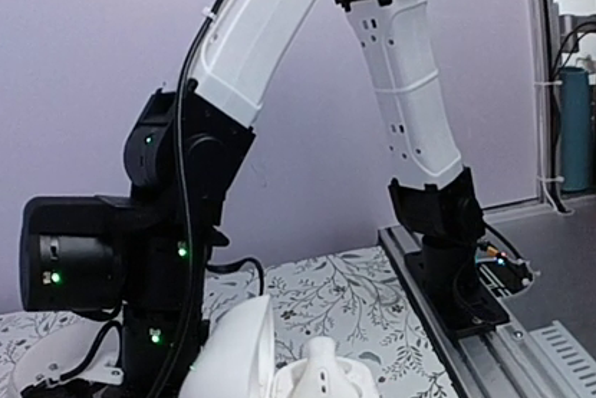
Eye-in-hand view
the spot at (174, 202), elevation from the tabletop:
222 millimetres.
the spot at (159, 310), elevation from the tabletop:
158 millimetres.
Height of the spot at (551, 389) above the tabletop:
0 millimetres.
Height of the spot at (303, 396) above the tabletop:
233 millimetres.
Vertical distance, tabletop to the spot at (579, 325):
0 millimetres.
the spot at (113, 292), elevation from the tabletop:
183 millimetres.
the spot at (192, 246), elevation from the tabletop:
195 millimetres.
